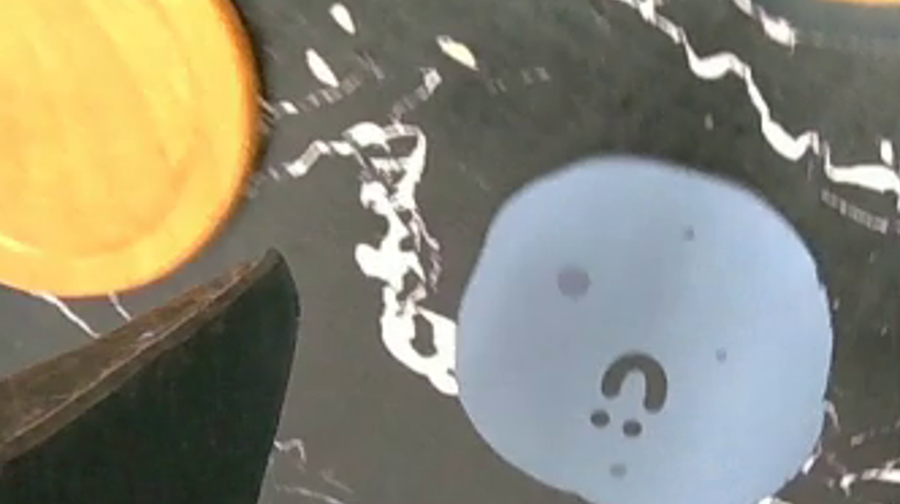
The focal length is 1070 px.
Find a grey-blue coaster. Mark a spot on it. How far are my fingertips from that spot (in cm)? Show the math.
Where the fingertips would meet: pixel (587, 297), depth ≈ 14.9 cm
Grey-blue coaster: pixel (641, 315), depth ≈ 23.0 cm
Forward = object depth − fingertip depth = 23.0 − 14.9 = 8.1 cm
Right of the fingertips ≈ 1.1 cm
Down from the fingertips ≈ 1.4 cm
Straight-line distance = √(forward² + right² + down²) = √(8.1² + 1.1² + 1.4²) = 8.3 cm
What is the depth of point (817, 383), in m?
0.23
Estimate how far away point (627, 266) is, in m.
0.23
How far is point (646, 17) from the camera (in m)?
0.21
